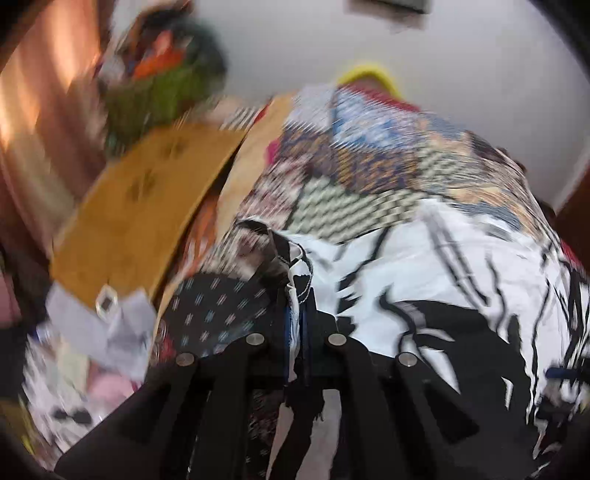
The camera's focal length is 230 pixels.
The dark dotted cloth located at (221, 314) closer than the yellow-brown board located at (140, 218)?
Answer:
Yep
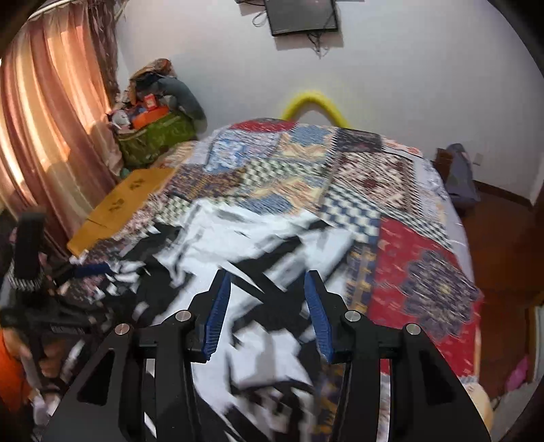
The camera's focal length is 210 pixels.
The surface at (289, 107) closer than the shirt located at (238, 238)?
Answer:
Nope
